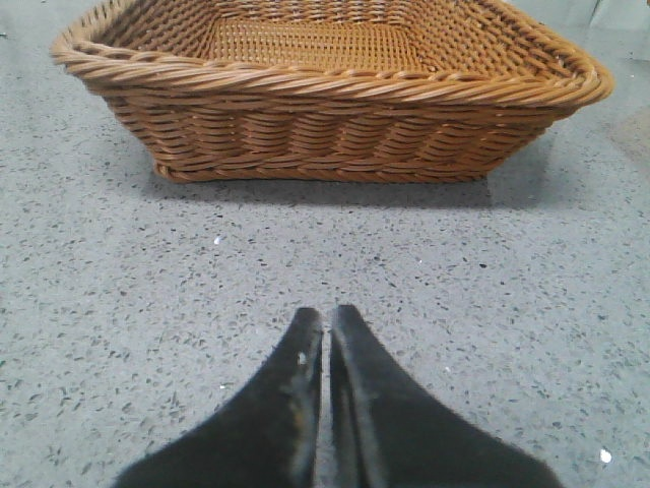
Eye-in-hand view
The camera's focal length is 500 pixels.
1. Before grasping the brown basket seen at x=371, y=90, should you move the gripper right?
Yes.
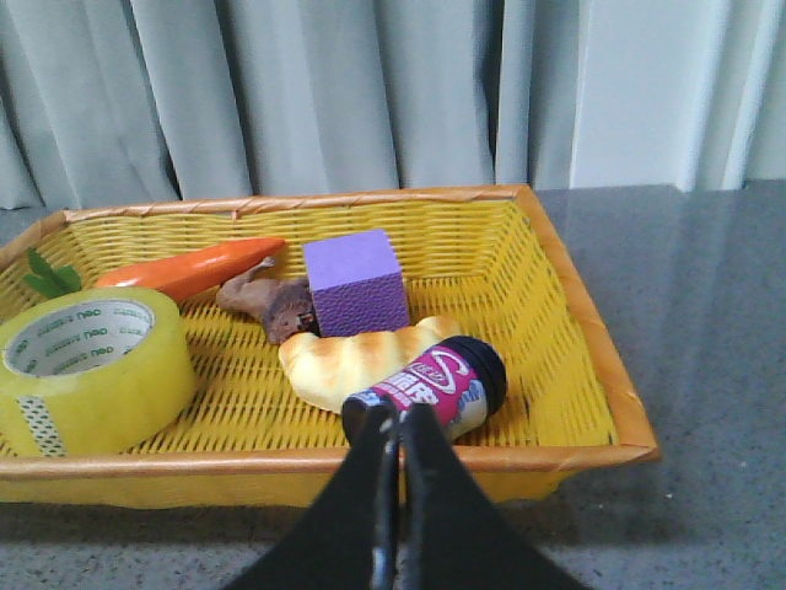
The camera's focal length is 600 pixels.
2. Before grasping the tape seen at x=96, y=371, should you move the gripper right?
No.
